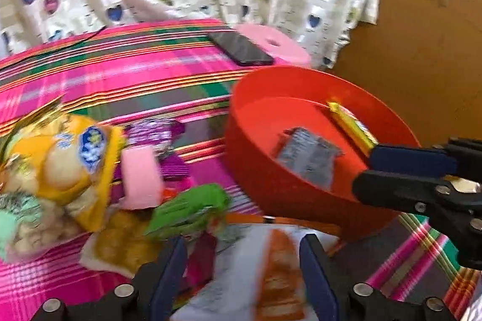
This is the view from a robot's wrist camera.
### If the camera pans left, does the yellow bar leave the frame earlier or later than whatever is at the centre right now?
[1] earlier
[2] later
1

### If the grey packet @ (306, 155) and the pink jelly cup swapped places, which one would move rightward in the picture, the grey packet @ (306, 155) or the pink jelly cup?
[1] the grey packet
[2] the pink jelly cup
2

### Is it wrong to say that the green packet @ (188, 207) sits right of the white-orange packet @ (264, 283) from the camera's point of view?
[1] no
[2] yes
2

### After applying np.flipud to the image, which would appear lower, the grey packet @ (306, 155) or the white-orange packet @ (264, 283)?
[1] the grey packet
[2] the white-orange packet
1

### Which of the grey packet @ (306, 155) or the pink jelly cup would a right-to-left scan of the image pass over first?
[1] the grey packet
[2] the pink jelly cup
1

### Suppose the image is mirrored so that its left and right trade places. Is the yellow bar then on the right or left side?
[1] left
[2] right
1

